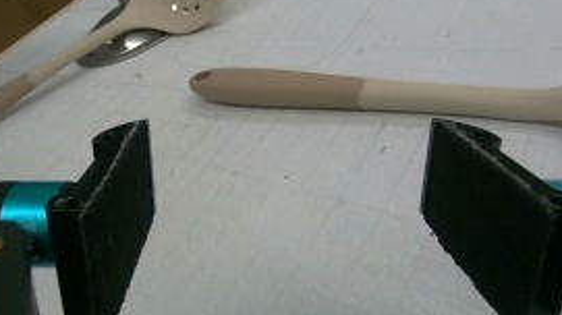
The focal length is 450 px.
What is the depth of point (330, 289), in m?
0.16
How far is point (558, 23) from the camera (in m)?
0.21
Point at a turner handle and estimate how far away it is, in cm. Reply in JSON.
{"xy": [231, 86], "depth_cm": 25.5}
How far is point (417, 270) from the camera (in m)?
0.15
